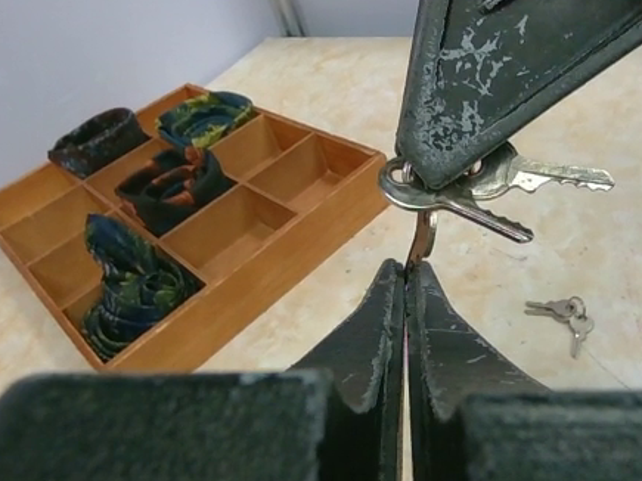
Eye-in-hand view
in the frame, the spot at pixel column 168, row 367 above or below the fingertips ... Below
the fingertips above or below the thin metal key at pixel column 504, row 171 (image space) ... Below
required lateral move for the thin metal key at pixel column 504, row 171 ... Right
